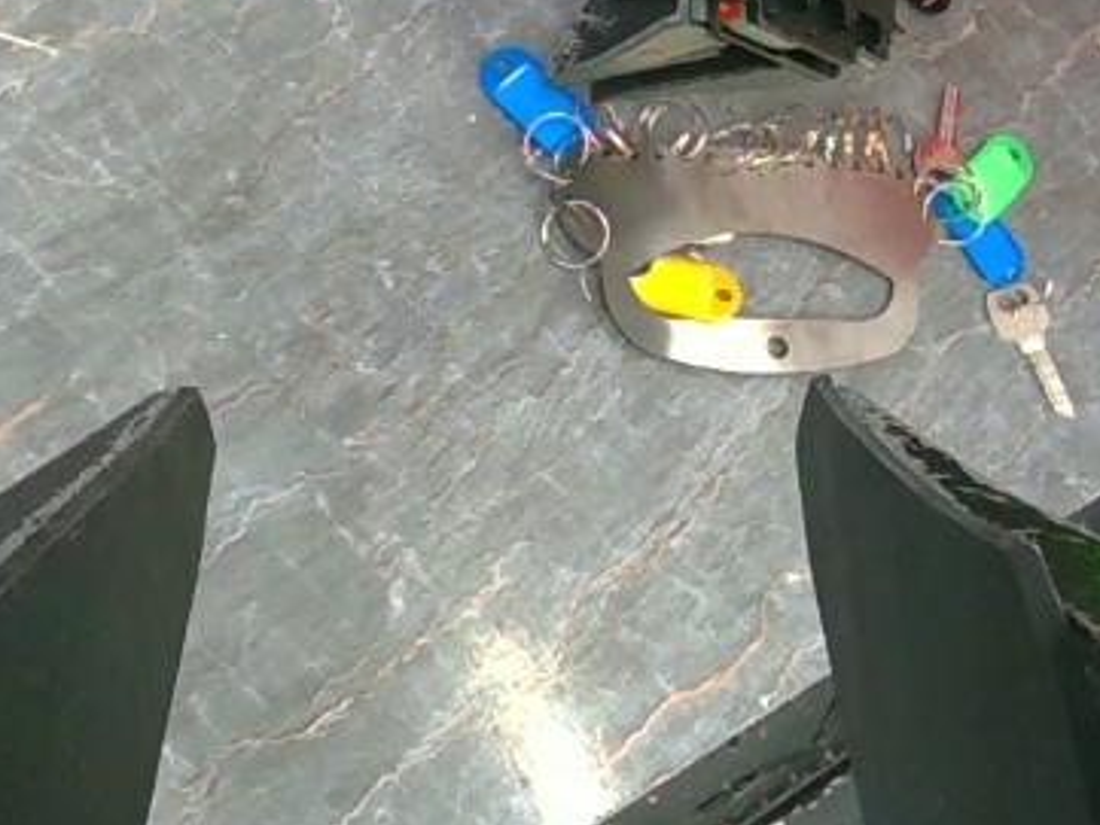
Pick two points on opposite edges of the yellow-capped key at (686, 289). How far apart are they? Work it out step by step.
True span: about 3.8 cm
Edges: (635, 289), (741, 289)
Span in the image = 741 - 635 = 106 px
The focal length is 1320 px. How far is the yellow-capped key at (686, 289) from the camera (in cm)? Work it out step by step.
Depth = focal length * true span / span in the image = 1320 * 3.8 / 106 = 47.3 cm
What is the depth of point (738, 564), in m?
0.424
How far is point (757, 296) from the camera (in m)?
0.463
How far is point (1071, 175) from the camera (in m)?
0.523
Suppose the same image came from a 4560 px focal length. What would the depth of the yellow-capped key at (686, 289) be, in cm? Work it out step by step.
Depth = focal length * true span / span in the image = 4560 * 3.8 / 106 = 163.5 cm
